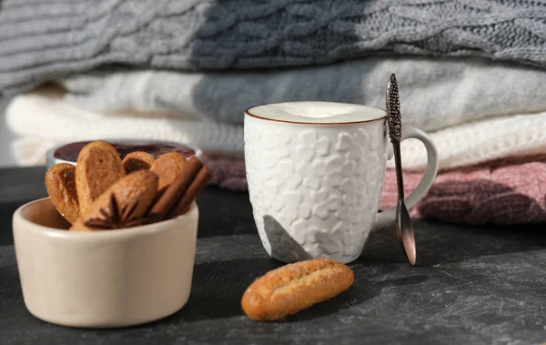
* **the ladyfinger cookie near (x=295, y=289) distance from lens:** 585 mm.
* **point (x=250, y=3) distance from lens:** 809 mm.
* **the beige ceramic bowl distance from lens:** 560 mm.
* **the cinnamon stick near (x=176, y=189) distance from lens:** 587 mm.
